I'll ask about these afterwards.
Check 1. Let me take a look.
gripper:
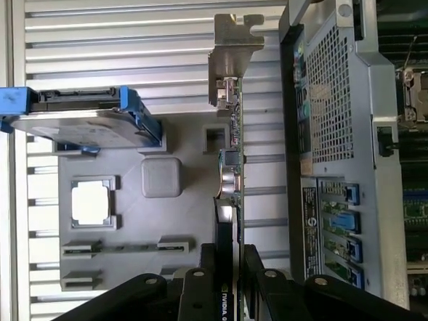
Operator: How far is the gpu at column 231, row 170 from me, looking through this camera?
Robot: 6.2 inches
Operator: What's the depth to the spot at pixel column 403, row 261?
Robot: 7.2 inches
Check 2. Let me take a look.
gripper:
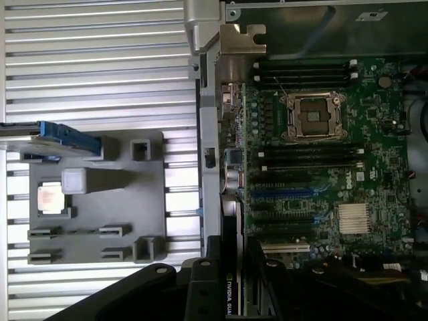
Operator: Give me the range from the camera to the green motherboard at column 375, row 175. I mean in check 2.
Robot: 15.8 inches
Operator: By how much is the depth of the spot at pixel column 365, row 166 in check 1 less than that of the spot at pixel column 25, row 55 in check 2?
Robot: 9.7 inches
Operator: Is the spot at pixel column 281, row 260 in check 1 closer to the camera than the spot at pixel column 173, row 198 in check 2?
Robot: yes
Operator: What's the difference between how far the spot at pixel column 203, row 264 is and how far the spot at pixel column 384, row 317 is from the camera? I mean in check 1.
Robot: 1.7 inches
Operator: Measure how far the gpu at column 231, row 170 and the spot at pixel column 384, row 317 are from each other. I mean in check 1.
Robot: 3.7 inches
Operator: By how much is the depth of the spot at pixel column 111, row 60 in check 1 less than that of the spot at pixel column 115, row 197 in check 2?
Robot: 2.4 inches
